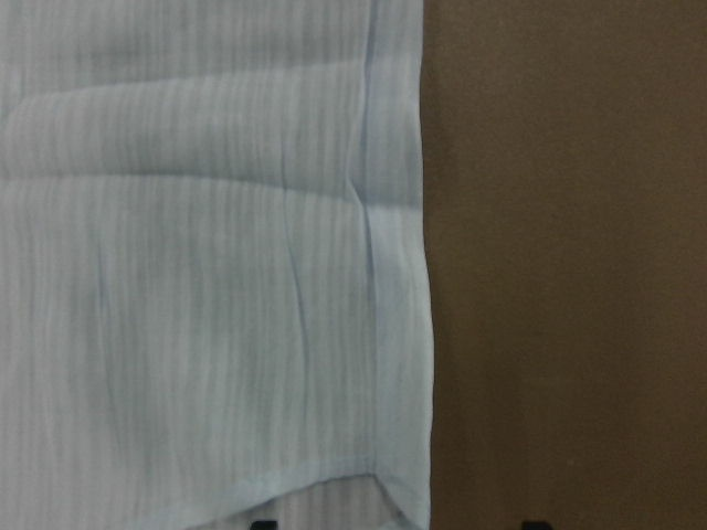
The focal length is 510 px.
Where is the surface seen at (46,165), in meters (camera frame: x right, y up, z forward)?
(-0.096, 0.031, 0.159)

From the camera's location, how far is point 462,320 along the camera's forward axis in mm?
153

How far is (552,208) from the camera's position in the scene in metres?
0.15

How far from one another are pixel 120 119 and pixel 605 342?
162mm

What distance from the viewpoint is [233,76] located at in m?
0.16

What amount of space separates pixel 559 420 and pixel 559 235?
5.5 cm

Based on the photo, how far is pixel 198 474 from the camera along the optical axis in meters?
0.15

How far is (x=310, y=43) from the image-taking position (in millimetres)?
158

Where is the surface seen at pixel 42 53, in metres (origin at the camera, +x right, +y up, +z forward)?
(-0.099, 0.067, 0.161)

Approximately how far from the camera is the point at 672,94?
0.506 ft

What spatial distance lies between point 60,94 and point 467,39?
128mm

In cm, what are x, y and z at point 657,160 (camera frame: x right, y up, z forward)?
(9.1, 3.1, 15.3)

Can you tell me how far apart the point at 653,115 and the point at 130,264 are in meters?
0.17

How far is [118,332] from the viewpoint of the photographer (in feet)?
0.51

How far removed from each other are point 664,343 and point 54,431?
185 mm

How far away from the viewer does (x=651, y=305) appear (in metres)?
0.15

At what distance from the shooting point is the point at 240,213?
0.16m

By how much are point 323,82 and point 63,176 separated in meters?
0.09
